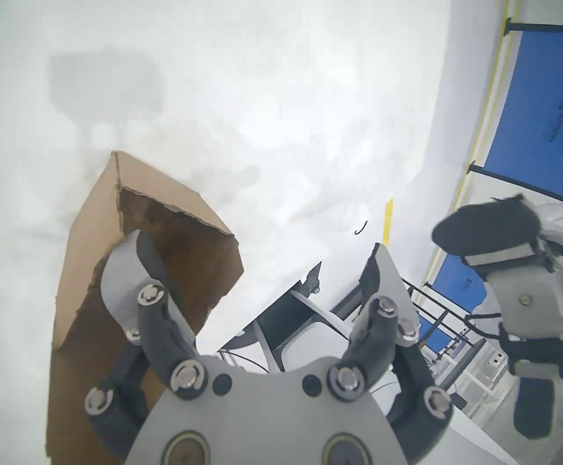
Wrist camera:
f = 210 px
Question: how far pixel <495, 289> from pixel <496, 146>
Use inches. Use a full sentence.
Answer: From pixel <495, 289> to pixel <496, 146> it is 132.7 in.

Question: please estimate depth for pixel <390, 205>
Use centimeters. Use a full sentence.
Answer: From the lens, pixel <390, 205> is about 182.9 cm away.

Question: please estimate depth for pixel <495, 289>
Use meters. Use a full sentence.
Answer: Seen from the camera, pixel <495, 289> lies at a depth of 0.153 m.

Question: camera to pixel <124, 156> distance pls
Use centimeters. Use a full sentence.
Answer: Measured from the camera, pixel <124, 156> is 15.6 cm away.

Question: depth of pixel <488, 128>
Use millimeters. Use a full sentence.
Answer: From where the picture was taken, pixel <488, 128> is about 2197 mm away.

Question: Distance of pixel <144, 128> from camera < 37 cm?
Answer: yes

